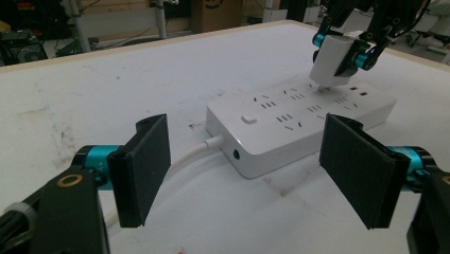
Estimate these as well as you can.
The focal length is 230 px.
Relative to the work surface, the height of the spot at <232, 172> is 0.0 in.
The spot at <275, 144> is 1.1 in above the work surface.
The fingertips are 3.2 in off the work surface.
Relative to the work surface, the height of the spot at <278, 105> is 1.2 in.
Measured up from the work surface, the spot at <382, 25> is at 4.3 in.
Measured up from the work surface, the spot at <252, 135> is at 1.2 in.
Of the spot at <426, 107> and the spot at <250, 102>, the spot at <250, 102> is higher.
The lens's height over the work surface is 6.2 in.
